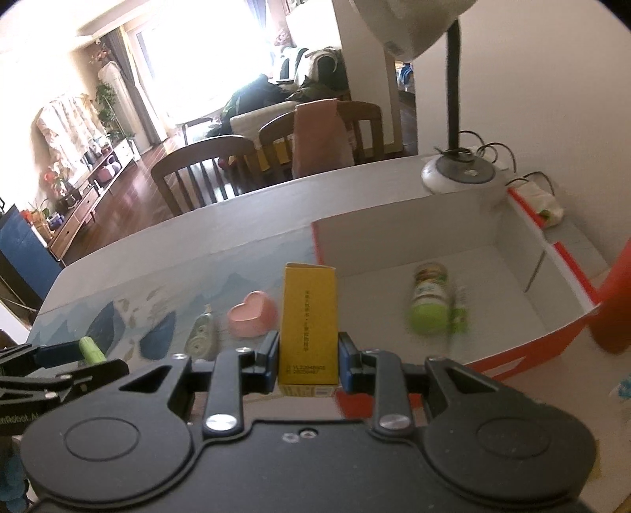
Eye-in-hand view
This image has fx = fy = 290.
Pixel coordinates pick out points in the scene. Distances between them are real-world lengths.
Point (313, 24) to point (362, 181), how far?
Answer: 2201 millimetres
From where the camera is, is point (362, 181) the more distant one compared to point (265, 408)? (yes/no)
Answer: yes
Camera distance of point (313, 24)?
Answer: 1785 millimetres
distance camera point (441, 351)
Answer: 296 millimetres
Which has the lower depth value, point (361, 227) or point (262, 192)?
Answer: point (361, 227)
